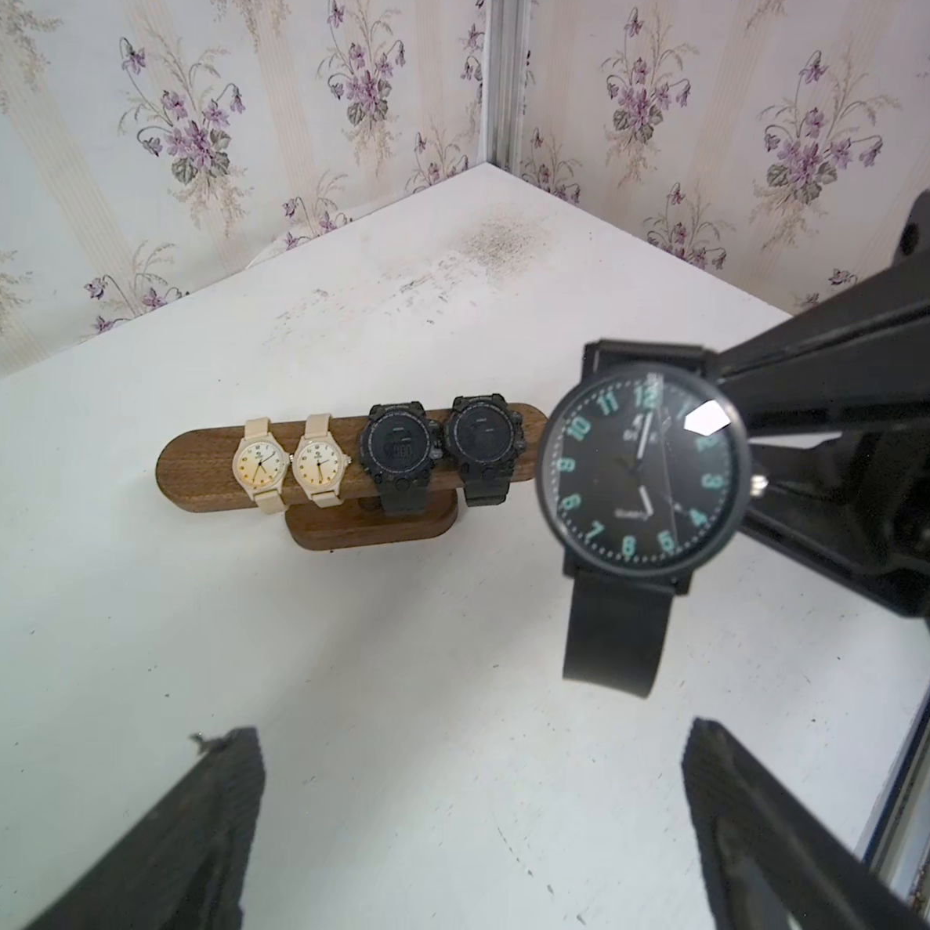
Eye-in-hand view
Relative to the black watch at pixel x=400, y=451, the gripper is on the right.
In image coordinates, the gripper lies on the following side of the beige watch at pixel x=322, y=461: right.
